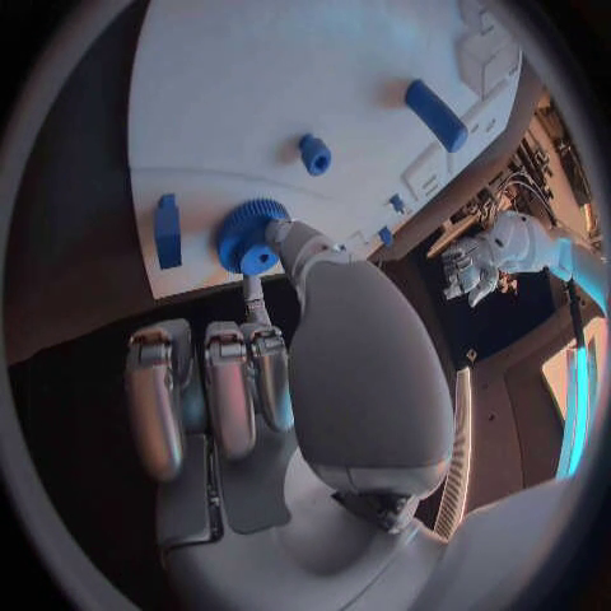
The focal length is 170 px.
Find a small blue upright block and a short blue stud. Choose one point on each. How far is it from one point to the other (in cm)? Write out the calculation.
Small blue upright block: pixel (168, 229), depth: about 6.2 cm
Short blue stud: pixel (315, 153), depth: about 6.6 cm
Difference across the image: about 7.2 cm
Depth difference = 6.6 - 6.2 = 0.4 cm
Straight-line distance = sqrt(difference across the image^2 + depth difference^2) = sqrt(7.2^2 + 0.4^2) = 7.2 cm
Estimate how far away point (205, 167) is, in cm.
5.9
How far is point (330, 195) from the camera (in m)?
0.127
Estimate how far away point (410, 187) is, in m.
0.169
